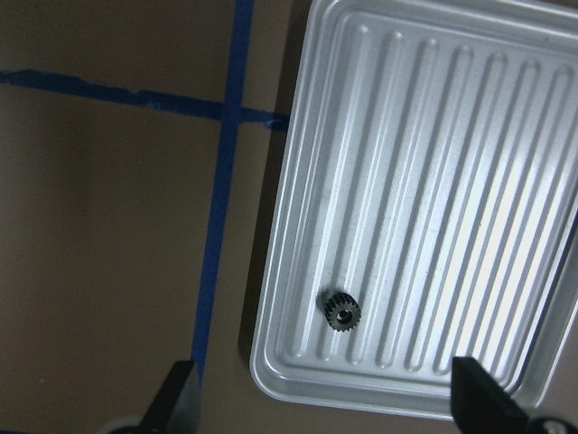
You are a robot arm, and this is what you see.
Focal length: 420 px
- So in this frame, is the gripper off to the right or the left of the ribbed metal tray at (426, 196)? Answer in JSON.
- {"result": "left"}
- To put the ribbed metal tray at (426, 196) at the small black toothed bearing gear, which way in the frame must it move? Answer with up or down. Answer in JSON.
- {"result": "down"}
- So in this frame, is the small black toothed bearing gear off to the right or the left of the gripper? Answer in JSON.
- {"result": "right"}
